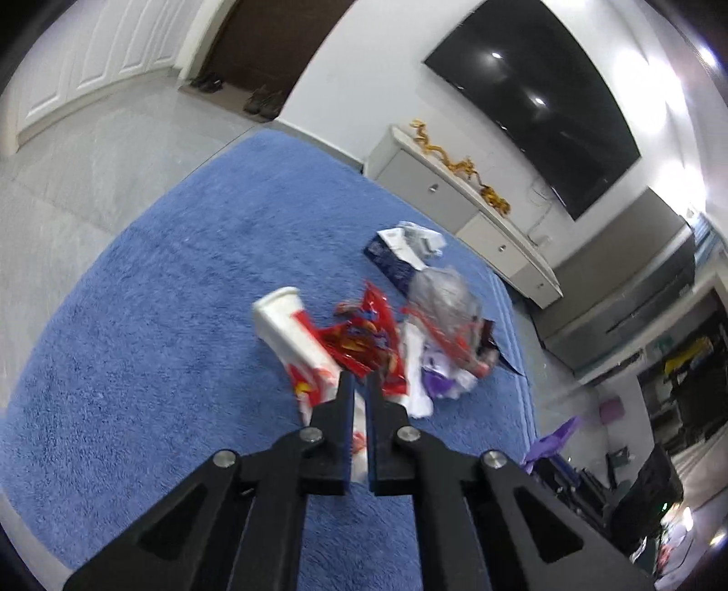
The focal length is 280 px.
The camera sees the spot at (x=418, y=483) at a depth of 2.5 inches.
In camera coordinates, the spot at (x=360, y=518) has a depth of 7.1 inches.
The spot at (x=300, y=438) sits 3.0 inches from the camera.
The spot at (x=565, y=224) has a depth from the camera of 66.8 inches.
For the spot at (x=212, y=299) versus the spot at (x=580, y=316), closer to the camera is the spot at (x=212, y=299).
